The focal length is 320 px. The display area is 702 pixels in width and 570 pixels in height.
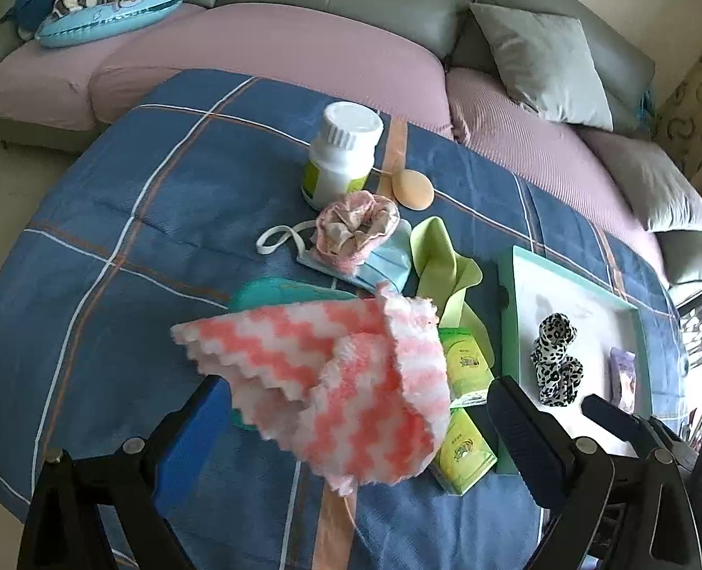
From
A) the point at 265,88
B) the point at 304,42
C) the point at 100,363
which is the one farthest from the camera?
the point at 304,42

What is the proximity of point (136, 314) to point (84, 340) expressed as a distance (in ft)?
0.164

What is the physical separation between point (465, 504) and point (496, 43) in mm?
984

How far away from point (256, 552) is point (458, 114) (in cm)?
72.6

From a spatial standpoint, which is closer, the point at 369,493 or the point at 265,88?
the point at 369,493

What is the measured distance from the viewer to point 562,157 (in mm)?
557

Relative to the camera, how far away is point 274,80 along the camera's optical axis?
40.1 cm

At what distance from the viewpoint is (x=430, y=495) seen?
0.654 ft

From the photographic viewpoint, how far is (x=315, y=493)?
0.602 ft

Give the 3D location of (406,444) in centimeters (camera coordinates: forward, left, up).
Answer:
(11.5, -2.2, -6.4)

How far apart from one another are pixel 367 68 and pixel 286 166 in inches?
14.31

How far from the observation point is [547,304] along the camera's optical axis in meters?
0.323

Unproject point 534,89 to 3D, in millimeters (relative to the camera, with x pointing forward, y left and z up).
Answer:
(604, -465, 502)

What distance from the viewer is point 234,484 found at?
173 mm

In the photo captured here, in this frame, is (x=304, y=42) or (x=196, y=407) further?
(x=304, y=42)

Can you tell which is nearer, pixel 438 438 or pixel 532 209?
pixel 438 438

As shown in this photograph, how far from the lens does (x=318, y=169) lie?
261mm

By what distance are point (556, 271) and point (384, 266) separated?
0.223 meters

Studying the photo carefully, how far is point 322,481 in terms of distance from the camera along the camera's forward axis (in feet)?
0.622

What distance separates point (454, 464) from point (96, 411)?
0.855ft

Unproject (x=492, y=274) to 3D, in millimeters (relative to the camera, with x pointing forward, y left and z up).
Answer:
(321, -152, 12)

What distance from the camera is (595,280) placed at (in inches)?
15.14

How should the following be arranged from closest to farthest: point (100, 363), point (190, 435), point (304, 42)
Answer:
point (190, 435) → point (100, 363) → point (304, 42)
